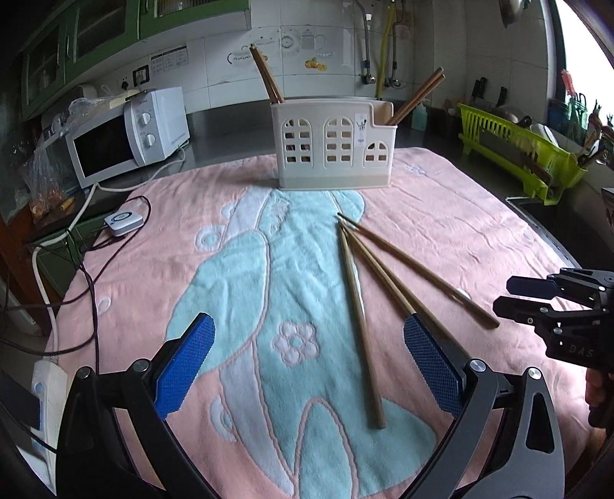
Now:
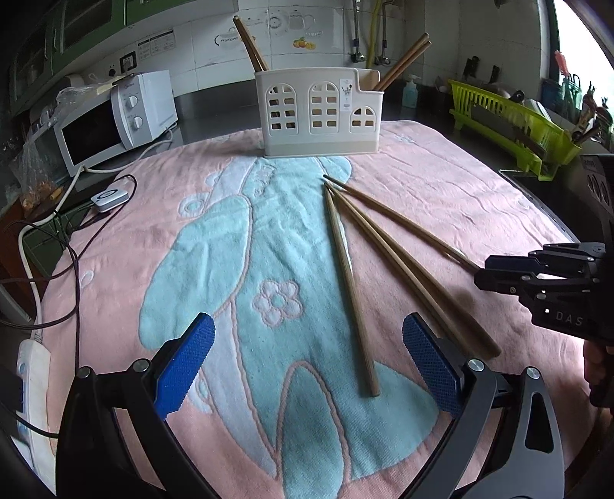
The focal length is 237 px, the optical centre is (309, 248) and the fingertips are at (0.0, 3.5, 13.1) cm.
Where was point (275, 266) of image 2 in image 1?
[293, 309]
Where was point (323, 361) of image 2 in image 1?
[337, 397]
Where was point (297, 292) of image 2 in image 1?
[314, 334]
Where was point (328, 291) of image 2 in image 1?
[342, 334]
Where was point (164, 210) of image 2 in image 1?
[180, 241]
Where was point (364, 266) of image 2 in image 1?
[376, 310]
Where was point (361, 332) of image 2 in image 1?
[371, 372]
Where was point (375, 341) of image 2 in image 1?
[383, 380]
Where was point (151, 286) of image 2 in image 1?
[172, 321]
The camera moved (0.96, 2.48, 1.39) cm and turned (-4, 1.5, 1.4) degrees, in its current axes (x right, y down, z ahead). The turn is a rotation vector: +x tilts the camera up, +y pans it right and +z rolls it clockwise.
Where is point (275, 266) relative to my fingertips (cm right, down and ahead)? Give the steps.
Match in image 1: (293, 309)
Lens distortion: small
With the camera's turn undone = (293, 309) rotated by (4, -1.5, -1.4) degrees = (288, 292)
Disparity in y = 292 - 266 = 26 px
Pixels from centre = 292 - 248 = 44 px
Depth = (focal length × move down - pixels from centre × move ahead) / disparity = (237 × 2.48 - 44 × 1.39) / 26 = (587.76 - 61.16) / 26 = 526.6 / 26 = 20.3 cm
Right of the camera = (x - centre x) × depth / focal length = (275 - 309) × 20.3 / 237 = -2.9 cm
Down from the camera = (y - centre y) × depth / focal length = (266 - 248) × 20.3 / 237 = 1.5 cm
Offset = (right, down, depth) - fingertips = (-2.9, 1.5, 20.3) - (0.0, 3.5, 13.1) = (-2.9, -2.0, 7.2) cm
If I closed now, would that point be between the fingertips? no
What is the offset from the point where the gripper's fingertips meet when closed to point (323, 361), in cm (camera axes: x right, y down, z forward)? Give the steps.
Match in image 1: (337, 397)
Lens distortion: too large to triangulate
Depth by eye ≈ 13.9 cm
Right of the camera ≈ 0.9 cm
Down from the camera ≈ 7.2 cm
Offset = (right, down, depth) - fingertips = (0.9, 7.2, 13.9) - (0.0, 3.5, 13.1) = (0.9, 3.7, 0.8) cm
If I closed now, would that point be between the fingertips? no
